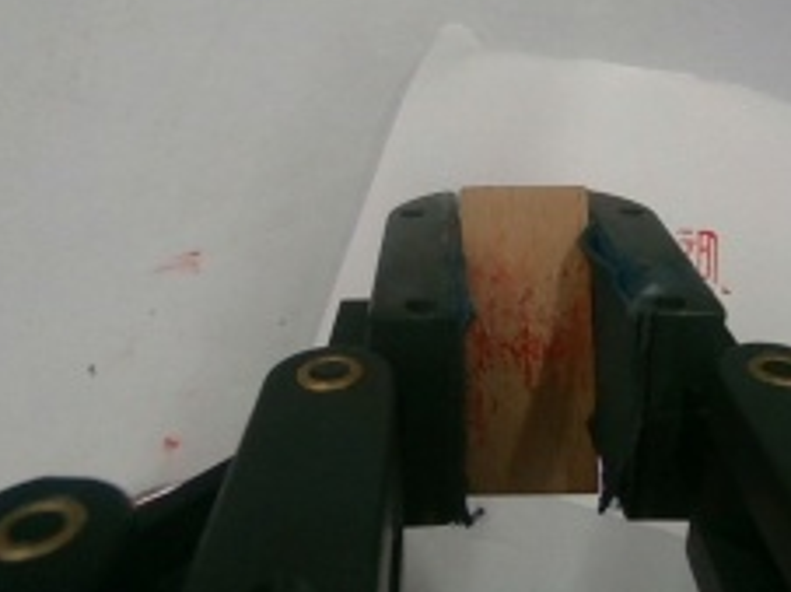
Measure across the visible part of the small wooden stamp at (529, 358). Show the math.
True span ≈ 4.1 cm
Endpoints: (524, 185), (533, 490)
Apparent span = √((533 - 524)² + (490 - 185)²) = 305 px
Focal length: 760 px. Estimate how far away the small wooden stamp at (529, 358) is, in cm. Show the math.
Depth = focal length × true span / apparent span = 760 × 4.1 / 305 = 10.2 cm
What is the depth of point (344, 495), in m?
0.061
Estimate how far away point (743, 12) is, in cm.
18.6
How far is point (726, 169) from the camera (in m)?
0.174
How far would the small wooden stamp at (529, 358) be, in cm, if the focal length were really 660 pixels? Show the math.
Depth = focal length × true span / apparent span = 660 × 4.1 / 305 = 8.9 cm
